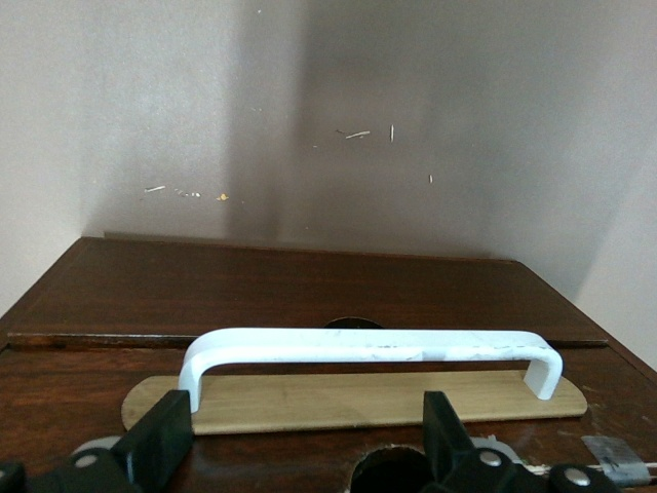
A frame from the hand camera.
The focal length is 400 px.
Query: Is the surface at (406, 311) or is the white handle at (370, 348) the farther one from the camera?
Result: That would be the surface at (406, 311).
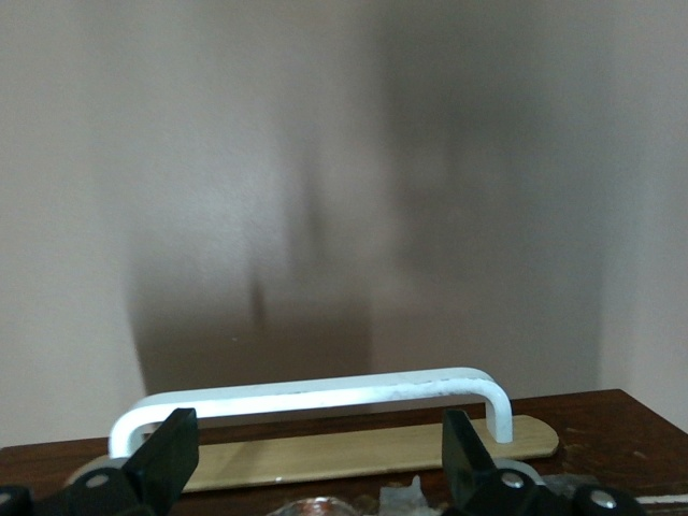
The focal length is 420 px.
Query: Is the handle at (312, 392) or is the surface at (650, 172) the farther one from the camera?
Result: That would be the surface at (650, 172).
